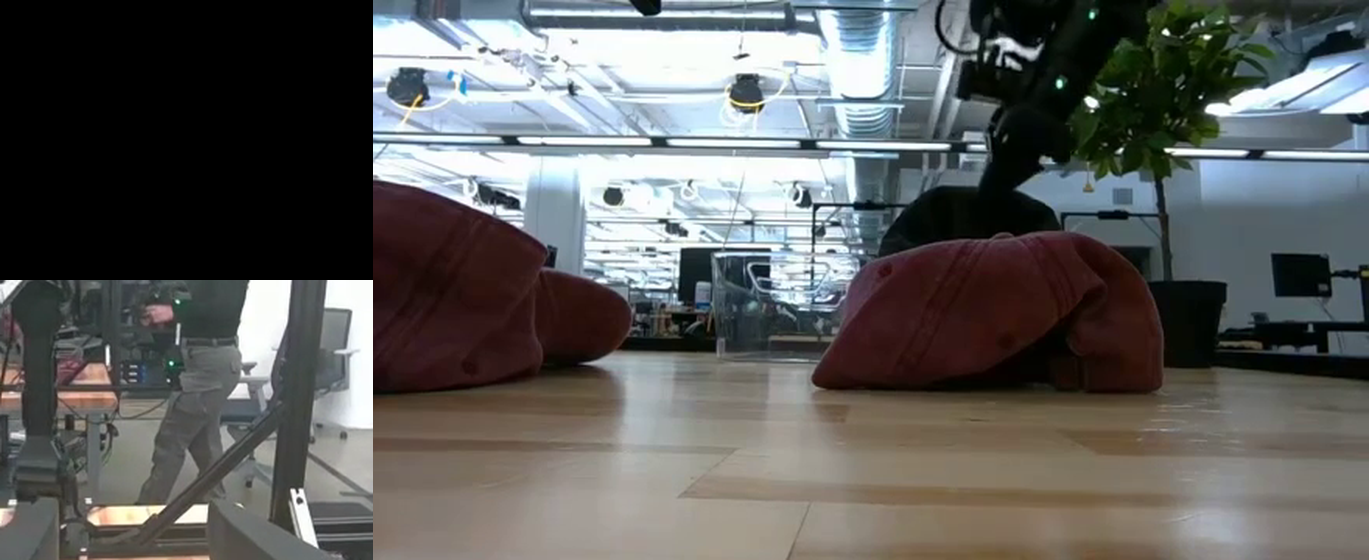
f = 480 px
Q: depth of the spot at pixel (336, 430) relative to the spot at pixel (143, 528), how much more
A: 3.20 m
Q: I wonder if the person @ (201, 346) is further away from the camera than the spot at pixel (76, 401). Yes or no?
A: yes
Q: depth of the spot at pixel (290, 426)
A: 0.72 m
